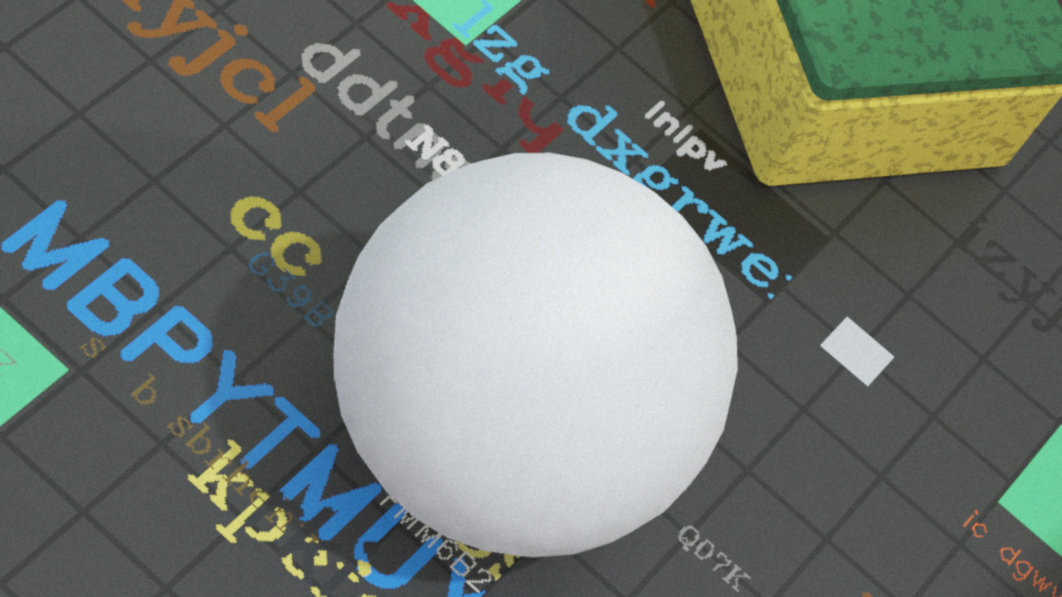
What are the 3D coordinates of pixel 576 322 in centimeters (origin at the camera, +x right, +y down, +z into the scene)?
(0.7, 0.4, 38.2)

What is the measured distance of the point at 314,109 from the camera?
0.469 meters

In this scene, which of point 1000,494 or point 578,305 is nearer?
point 578,305

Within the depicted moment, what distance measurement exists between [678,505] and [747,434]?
22 millimetres

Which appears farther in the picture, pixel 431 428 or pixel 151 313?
pixel 151 313

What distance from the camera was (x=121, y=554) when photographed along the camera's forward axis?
41.1 cm

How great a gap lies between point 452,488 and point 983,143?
160mm

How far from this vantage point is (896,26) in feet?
1.552

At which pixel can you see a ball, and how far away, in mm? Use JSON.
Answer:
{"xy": [534, 355], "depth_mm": 380}

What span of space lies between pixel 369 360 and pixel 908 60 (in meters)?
0.134

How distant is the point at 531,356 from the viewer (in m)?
0.380

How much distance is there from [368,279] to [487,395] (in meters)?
0.031

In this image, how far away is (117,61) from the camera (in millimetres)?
461

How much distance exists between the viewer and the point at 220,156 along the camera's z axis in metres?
0.457

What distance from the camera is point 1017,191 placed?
0.509m

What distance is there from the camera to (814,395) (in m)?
0.468

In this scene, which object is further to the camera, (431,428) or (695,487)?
(695,487)

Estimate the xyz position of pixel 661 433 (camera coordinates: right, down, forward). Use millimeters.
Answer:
(20, 21, 389)
